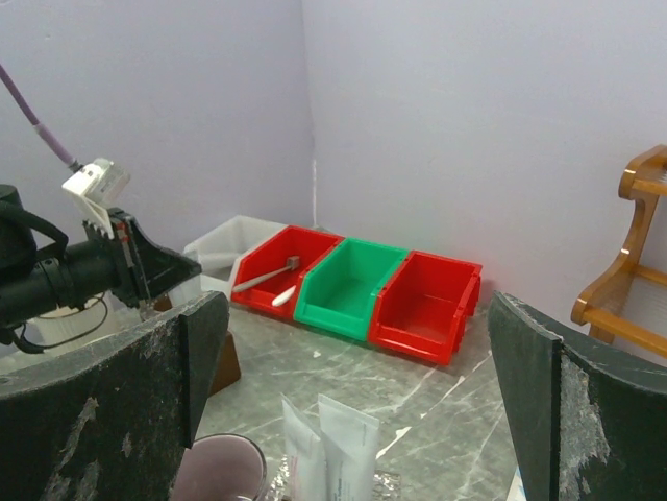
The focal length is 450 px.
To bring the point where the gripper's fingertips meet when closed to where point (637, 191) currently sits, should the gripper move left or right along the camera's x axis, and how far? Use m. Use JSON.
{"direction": "right", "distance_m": 0.291}

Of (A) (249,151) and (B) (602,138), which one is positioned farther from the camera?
(A) (249,151)

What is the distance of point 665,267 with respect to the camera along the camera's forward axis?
0.501 metres

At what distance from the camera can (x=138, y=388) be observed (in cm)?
9.9

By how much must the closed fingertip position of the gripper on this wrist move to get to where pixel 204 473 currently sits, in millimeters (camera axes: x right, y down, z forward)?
(-121, 180, 264)

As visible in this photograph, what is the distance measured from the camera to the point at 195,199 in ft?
2.757

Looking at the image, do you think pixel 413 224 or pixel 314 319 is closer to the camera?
pixel 314 319

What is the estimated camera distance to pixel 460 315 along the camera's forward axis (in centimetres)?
59.0

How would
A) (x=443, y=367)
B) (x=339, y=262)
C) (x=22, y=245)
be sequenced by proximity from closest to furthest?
(x=22, y=245)
(x=443, y=367)
(x=339, y=262)

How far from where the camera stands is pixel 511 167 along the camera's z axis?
62.3cm

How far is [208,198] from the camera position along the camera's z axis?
0.856 m

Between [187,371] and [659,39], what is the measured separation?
1.810 feet

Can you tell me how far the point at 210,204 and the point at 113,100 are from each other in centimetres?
23.4

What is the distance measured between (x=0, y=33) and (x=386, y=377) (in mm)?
654

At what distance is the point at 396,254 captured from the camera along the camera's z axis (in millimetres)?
745

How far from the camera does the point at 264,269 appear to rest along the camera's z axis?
2.580 feet

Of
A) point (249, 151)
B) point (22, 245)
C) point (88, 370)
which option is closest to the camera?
point (88, 370)

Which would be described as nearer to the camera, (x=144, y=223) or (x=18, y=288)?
(x=18, y=288)

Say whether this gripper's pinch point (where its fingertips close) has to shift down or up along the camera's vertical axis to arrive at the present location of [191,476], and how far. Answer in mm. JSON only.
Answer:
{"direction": "down", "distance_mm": 178}

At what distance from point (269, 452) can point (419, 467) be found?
0.554 feet

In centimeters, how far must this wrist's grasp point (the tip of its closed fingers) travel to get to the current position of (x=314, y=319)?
53.1

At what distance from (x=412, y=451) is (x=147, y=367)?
46.6cm

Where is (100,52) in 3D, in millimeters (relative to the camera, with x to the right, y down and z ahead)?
(-330, -282, 669)

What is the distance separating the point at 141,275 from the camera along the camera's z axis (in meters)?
0.497

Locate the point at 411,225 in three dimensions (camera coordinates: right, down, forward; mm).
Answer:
(143, -45, 818)

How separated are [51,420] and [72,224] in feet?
2.429

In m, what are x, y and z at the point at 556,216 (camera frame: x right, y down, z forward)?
(0.305, -0.046, 0.593)
